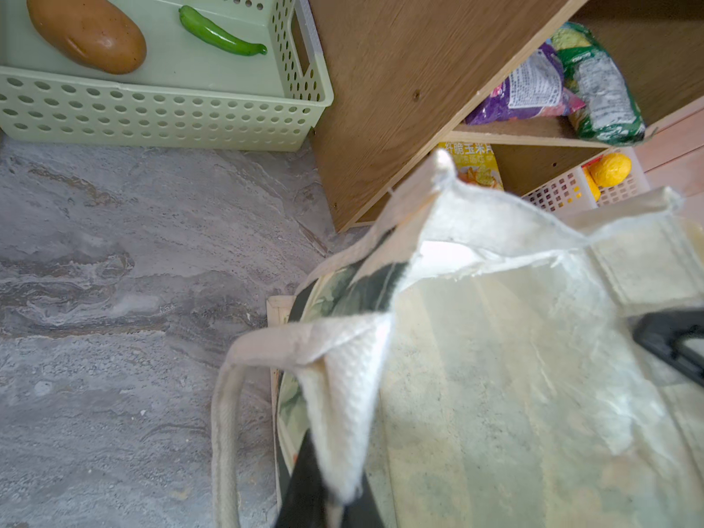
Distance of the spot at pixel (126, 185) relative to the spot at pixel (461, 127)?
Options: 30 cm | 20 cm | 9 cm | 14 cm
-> 30 cm
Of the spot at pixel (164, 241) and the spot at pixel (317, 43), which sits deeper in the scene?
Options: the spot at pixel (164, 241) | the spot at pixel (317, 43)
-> the spot at pixel (317, 43)
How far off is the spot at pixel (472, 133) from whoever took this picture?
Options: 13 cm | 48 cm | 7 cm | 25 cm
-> 25 cm
